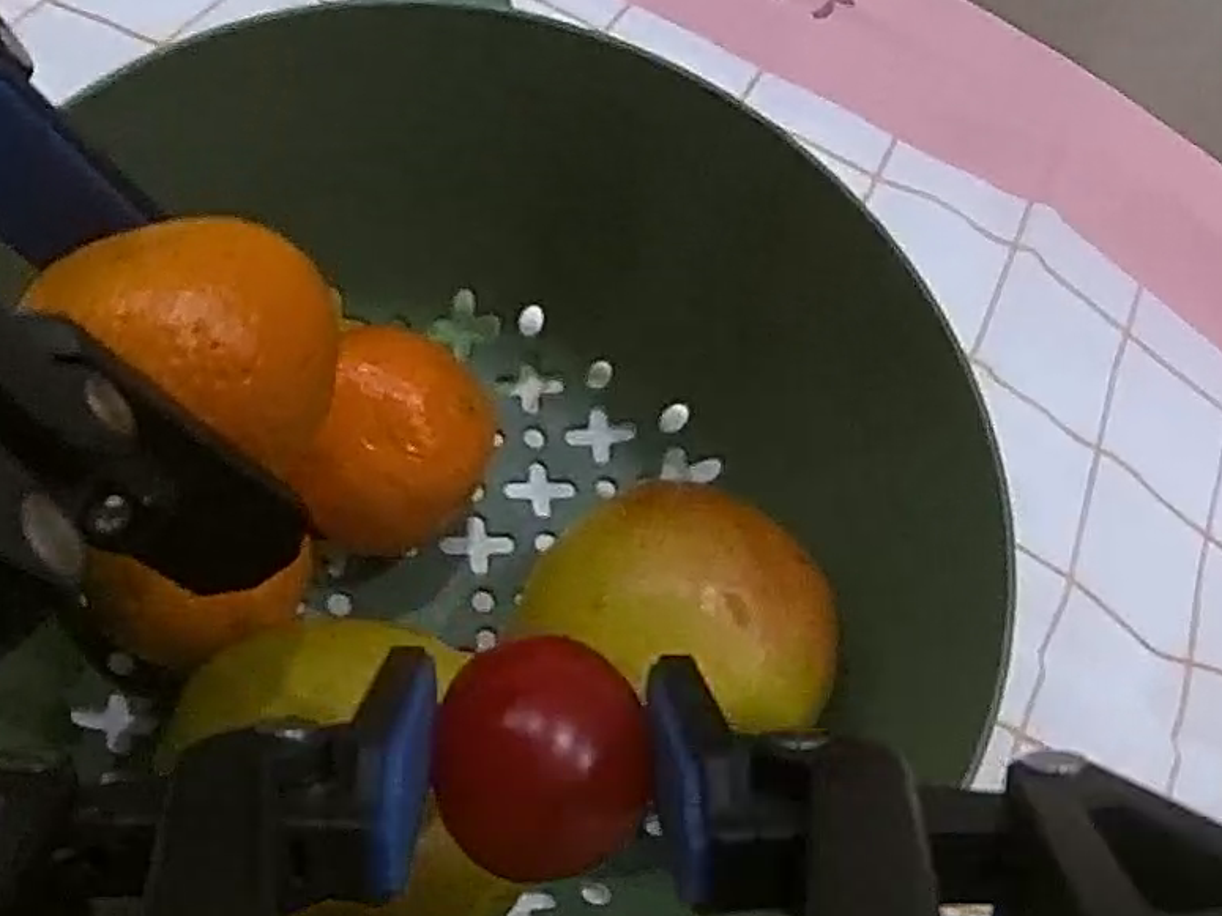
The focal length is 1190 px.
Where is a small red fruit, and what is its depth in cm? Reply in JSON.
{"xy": [541, 754], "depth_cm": 13.2}
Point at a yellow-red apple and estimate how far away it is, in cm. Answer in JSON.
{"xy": [691, 588], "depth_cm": 20.4}
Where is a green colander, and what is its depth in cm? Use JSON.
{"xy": [722, 226], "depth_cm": 24.5}
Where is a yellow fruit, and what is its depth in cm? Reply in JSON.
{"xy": [312, 683], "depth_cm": 18.6}
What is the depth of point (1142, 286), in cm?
34.9
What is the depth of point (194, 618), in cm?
19.7
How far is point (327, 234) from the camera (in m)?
0.258
